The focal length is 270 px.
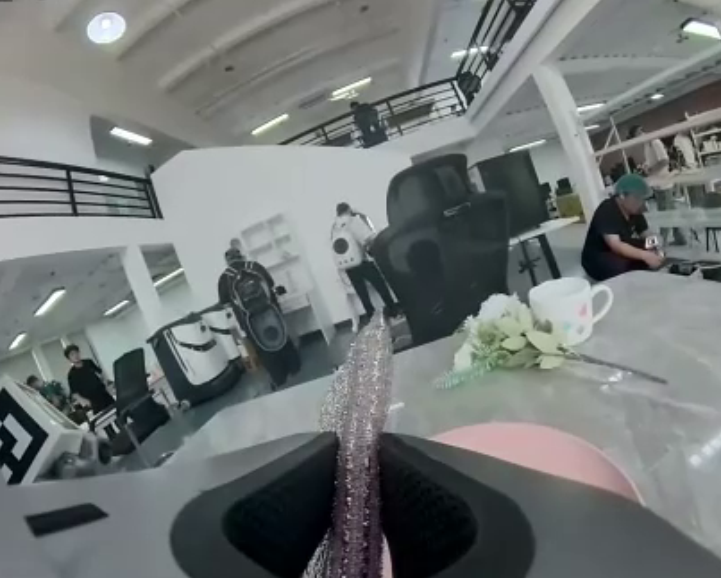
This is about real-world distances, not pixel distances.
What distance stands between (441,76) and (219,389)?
251.21 inches

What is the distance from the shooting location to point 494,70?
2915mm

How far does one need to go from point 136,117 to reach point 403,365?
5.265 metres

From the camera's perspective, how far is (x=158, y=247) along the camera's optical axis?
136.33 inches

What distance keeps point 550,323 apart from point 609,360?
0.340 ft

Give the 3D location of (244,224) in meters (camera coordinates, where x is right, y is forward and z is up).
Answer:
(-1.572, 3.479, 0.882)

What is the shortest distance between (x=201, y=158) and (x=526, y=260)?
4161mm

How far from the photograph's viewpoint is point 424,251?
2.636ft

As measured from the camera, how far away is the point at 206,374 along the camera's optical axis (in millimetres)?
2961

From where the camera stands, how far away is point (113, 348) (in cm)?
333.7

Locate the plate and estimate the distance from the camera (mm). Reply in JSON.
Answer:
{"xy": [544, 455], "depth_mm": 205}

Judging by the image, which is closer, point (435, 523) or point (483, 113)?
point (435, 523)

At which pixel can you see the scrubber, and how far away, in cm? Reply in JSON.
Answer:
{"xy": [362, 389], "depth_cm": 11.3}

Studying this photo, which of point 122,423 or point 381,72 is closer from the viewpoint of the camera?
point 122,423

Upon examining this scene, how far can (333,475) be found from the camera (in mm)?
92

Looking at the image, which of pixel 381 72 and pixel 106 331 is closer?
pixel 106 331

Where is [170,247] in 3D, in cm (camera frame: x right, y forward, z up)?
(-288.2, 363.3, 64.8)

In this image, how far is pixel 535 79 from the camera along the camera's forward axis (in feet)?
7.780

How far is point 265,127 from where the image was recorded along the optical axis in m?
4.608
